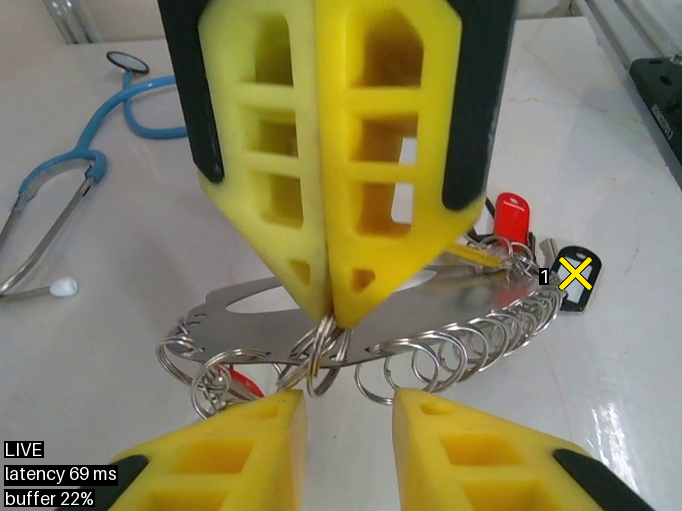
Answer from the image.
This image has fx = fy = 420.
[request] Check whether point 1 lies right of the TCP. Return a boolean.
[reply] true
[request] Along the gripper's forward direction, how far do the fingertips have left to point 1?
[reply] about 13 cm
